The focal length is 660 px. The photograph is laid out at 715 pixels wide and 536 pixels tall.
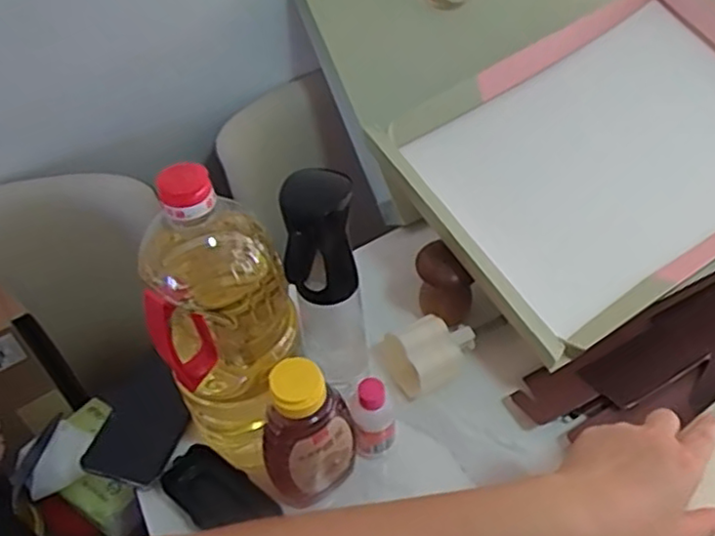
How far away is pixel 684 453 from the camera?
0.427 m

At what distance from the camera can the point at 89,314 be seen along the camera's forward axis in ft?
2.630

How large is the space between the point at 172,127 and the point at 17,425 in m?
0.442

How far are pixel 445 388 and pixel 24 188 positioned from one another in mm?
518

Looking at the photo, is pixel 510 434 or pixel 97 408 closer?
pixel 510 434

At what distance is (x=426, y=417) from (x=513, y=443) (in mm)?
81

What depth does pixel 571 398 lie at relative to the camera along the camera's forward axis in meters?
0.600

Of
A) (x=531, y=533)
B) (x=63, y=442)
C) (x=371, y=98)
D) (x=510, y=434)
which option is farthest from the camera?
(x=371, y=98)

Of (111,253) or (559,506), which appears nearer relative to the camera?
(559,506)

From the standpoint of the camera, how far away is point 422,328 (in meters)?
0.621

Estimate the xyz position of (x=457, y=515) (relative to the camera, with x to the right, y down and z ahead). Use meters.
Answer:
(0.060, 0.147, 0.396)

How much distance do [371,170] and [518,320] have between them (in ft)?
0.907

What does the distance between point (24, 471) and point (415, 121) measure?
56.9 cm

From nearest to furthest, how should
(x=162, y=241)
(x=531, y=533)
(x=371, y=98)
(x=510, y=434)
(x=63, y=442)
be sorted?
1. (x=531, y=533)
2. (x=162, y=241)
3. (x=510, y=434)
4. (x=63, y=442)
5. (x=371, y=98)

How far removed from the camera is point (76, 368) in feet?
2.627

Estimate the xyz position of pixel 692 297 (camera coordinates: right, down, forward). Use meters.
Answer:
(0.338, 0.029, 0.671)

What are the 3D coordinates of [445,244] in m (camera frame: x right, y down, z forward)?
(0.087, -0.023, 0.653)

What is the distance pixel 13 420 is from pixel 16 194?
0.826 ft

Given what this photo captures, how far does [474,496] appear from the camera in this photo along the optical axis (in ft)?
1.329

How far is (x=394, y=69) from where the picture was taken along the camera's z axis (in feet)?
2.646

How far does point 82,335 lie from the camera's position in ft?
2.638

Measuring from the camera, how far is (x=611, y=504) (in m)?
0.401

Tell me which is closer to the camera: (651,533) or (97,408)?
(651,533)
